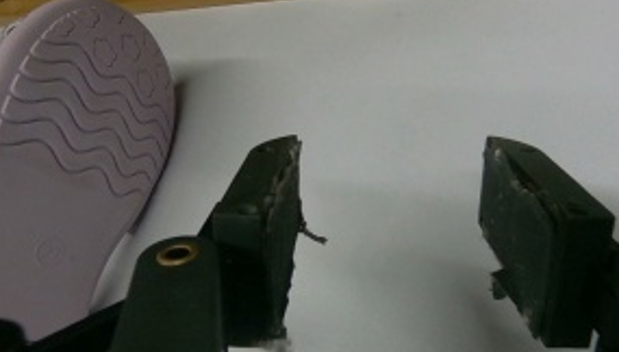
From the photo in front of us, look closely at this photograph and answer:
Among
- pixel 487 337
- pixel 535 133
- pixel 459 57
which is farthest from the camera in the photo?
pixel 459 57

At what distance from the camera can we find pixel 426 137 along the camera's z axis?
14.9 centimetres

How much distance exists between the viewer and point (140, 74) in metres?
0.19

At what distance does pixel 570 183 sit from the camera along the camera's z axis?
7.4 centimetres

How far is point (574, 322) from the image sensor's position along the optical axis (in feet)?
0.23

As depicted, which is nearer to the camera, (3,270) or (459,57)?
(3,270)

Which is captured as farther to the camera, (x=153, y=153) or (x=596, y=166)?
(x=153, y=153)

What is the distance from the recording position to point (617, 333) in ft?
0.21

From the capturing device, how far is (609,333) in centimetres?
6.5

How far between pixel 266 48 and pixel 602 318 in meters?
0.18

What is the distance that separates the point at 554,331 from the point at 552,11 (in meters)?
0.12

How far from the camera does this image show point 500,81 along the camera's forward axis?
14.7cm

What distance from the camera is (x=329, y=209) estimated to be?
0.498 feet

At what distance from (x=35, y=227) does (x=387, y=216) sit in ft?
0.34

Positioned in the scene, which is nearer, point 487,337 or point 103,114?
point 487,337

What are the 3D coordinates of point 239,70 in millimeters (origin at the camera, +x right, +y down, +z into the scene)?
(-31, -48, 214)

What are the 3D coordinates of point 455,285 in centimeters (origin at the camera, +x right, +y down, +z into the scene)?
(3.8, 2.8, 12.1)

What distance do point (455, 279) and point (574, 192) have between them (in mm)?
57

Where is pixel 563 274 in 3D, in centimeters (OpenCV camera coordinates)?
(3.8, 1.5, 6.8)

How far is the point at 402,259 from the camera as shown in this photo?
132 mm

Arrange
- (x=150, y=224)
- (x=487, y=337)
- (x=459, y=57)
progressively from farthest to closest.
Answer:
(x=150, y=224) → (x=459, y=57) → (x=487, y=337)

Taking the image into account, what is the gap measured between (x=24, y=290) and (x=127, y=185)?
4.7 centimetres

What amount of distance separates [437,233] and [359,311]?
30mm
